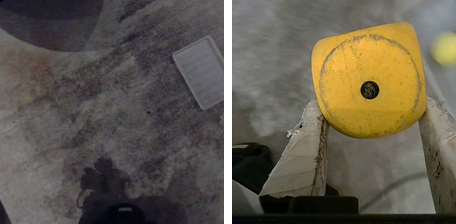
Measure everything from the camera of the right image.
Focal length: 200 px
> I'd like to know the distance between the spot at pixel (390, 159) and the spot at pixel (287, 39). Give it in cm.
Close to 41.3 cm.
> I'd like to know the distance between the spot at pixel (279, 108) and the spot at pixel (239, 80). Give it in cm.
Close to 12.9 cm.
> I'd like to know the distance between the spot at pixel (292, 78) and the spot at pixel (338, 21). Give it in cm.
Close to 18.4 cm.
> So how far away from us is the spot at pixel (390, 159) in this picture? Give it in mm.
I'd say 534 mm.
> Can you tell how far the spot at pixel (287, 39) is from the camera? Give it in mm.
Estimated at 517 mm.
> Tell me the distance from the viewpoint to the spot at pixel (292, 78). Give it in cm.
53.2 cm from the camera.
